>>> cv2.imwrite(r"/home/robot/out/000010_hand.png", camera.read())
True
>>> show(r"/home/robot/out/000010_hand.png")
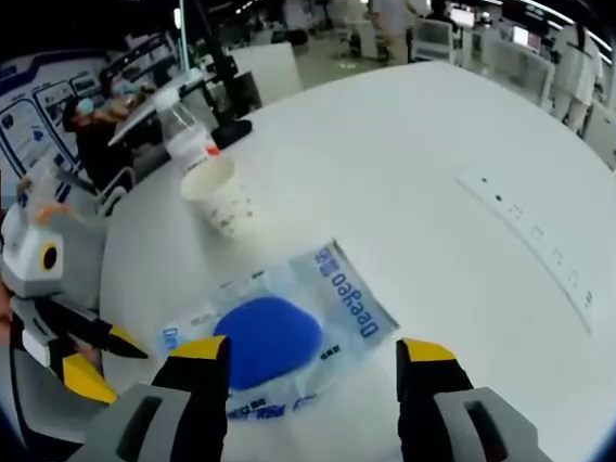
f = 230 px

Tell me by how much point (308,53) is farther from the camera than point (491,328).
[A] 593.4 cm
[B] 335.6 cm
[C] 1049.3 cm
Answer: [B] 335.6 cm
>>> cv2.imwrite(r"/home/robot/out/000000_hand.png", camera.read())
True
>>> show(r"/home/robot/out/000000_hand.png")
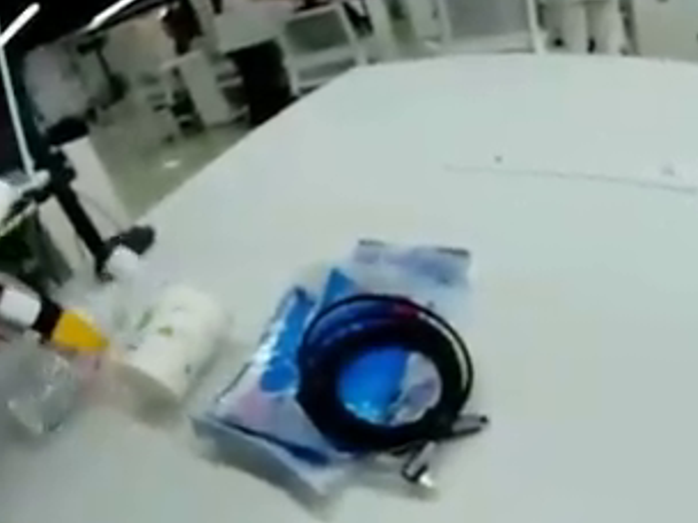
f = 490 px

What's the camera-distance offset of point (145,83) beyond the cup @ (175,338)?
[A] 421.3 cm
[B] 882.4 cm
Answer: [A] 421.3 cm
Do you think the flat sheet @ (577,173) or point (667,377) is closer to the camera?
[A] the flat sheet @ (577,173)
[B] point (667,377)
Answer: [B] point (667,377)
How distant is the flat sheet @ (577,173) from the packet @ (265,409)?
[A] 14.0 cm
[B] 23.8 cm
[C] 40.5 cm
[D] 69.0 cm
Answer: [C] 40.5 cm
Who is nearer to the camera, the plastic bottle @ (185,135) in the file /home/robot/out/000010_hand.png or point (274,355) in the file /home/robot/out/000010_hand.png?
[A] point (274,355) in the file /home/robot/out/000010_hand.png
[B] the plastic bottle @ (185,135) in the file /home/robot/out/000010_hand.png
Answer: [A] point (274,355) in the file /home/robot/out/000010_hand.png
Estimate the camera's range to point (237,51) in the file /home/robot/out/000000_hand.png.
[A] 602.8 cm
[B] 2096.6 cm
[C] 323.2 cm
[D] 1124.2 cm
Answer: [C] 323.2 cm
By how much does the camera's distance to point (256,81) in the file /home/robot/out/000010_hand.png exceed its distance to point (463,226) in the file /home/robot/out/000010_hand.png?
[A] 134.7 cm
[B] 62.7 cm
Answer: [A] 134.7 cm
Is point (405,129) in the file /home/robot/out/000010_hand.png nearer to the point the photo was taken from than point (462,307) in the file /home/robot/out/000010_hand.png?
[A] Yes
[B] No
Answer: [B] No
